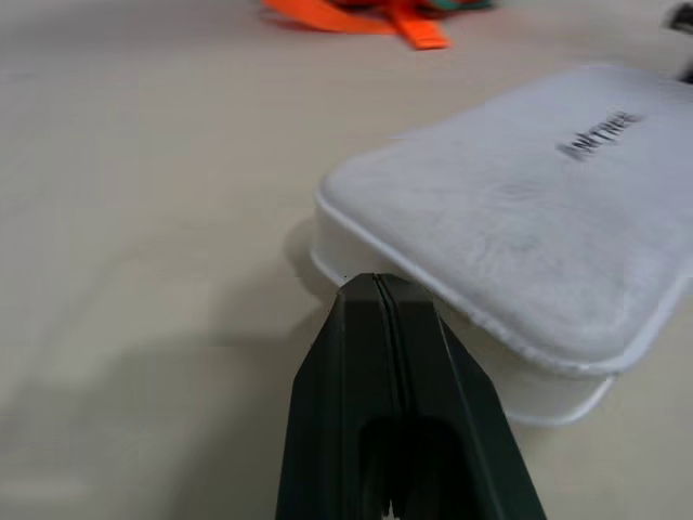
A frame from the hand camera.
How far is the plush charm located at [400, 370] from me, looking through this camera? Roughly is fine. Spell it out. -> no plush charm in this image
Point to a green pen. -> green pen not found
Point to the box. -> [509, 217]
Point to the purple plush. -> purple plush not found
